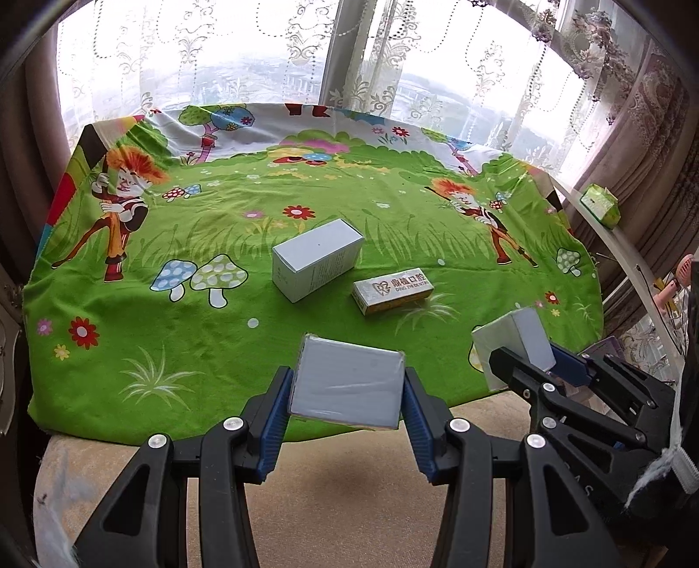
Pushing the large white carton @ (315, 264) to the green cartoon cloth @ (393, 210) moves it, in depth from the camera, farther
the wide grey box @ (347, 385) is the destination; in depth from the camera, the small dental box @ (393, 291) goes closer
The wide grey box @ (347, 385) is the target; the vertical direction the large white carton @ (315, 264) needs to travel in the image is down.
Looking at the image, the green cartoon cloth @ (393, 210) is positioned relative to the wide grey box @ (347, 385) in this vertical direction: up.
